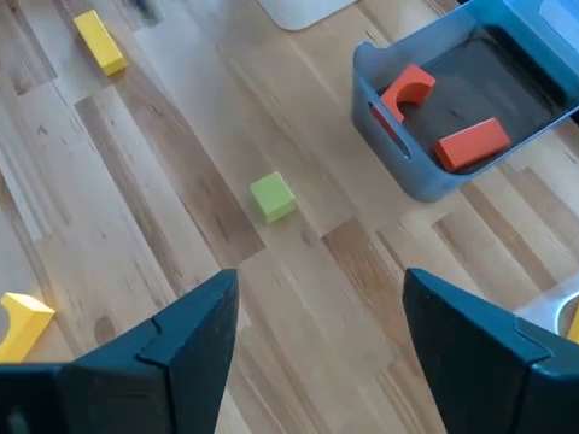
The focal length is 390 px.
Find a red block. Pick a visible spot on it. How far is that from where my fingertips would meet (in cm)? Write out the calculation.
Where the fingertips would meet: pixel (327, 284), depth: about 10.9 cm
Red block: pixel (475, 144), depth: about 36.1 cm
Forward = object depth - fingertip depth = 36.1 - 10.9 = 25.2 cm
Right of the fingertips: about 16.3 cm
Down from the fingertips: about -8.7 cm
Total distance = sqrt(forward^2 + right^2 + down^2) = sqrt(25.2^2 + 16.3^2 + (-8.7)^2) = 31.2 cm
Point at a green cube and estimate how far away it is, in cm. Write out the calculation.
Position in the image: (272, 192)
Edges: (264, 177), (283, 216)
Span in the image = sqrt((283 - 264)^2 + (216 - 177)^2) = 43 px
Real span: about 3.8 cm
Depth = focal length * real span / span in the image = 390 * 3.8 / 43 = 34.5 cm
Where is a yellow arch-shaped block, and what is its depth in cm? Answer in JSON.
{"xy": [30, 314], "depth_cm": 30.4}
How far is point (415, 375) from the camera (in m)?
0.316
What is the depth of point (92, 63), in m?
0.408
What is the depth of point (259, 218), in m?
0.357
